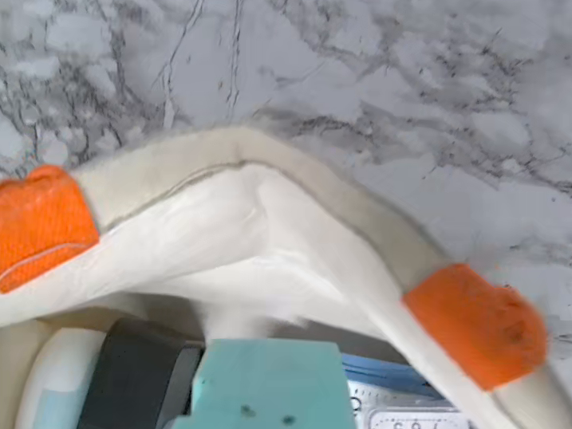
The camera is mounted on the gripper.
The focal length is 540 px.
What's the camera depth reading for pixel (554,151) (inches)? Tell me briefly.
About 16.0 inches from the camera.
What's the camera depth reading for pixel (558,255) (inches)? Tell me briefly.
About 15.2 inches from the camera.
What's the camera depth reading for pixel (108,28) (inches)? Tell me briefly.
About 18.2 inches from the camera.
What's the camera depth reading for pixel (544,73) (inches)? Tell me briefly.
About 16.6 inches from the camera.
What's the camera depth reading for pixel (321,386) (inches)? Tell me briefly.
About 3.6 inches from the camera.
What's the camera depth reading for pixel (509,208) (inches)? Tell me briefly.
About 15.7 inches from the camera.
